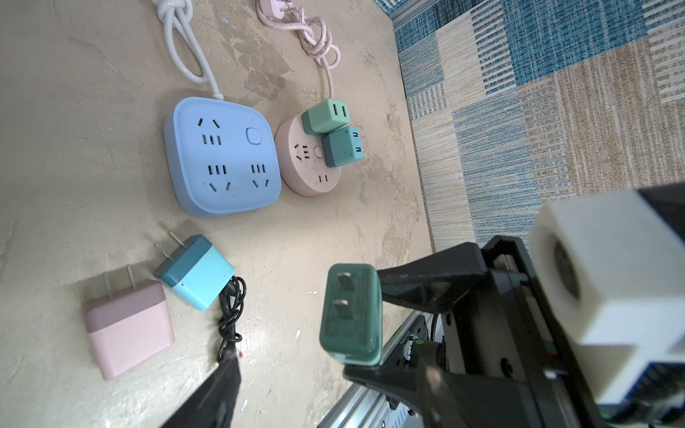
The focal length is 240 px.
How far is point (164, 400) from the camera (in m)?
0.18
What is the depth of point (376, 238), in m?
0.46
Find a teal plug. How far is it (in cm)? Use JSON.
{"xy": [343, 150], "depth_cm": 30.5}
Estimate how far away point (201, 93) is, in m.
0.24
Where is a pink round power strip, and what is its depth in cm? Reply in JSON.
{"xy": [308, 176], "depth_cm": 29.5}
